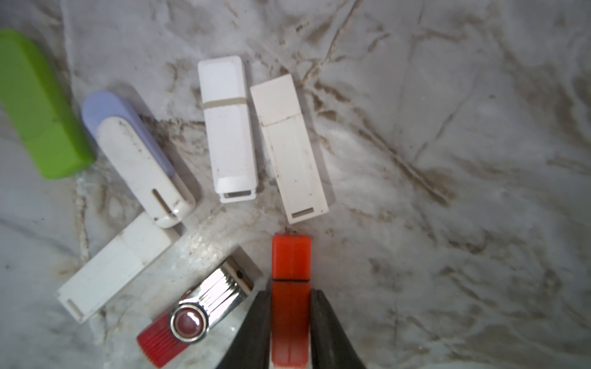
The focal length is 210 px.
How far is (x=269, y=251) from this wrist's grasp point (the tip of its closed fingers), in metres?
0.024

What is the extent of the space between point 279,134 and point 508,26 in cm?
10.5

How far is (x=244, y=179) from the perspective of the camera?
8.6 centimetres

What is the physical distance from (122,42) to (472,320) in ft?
0.644

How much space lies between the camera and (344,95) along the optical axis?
0.090 m

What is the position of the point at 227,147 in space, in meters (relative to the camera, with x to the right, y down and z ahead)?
(-0.026, -0.014, 0.084)

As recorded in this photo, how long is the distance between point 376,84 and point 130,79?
0.351ft

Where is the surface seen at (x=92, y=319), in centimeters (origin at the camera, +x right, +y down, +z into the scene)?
(-9.6, 6.1, 10.0)

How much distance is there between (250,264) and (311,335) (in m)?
0.037

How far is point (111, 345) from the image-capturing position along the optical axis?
0.101 m

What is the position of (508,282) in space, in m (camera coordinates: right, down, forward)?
(0.100, 0.042, 0.095)

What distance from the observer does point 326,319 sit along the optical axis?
0.242ft

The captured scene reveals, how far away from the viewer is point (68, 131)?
0.280 feet

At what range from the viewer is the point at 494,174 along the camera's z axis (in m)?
0.091

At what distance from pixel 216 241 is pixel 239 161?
3.8 centimetres

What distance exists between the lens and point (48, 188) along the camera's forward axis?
0.095 m

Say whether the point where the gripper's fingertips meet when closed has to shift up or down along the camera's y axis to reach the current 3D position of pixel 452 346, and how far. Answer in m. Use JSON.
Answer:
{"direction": "down", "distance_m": 0.021}

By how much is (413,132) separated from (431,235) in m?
0.044

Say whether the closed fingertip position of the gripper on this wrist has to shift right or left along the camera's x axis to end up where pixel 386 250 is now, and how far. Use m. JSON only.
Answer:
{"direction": "right", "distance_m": 0.043}

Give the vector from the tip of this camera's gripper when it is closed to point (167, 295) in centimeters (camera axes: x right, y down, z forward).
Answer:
(-5.9, -0.1, 0.3)

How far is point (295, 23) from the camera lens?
8.8 cm

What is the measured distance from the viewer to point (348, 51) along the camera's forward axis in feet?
0.290
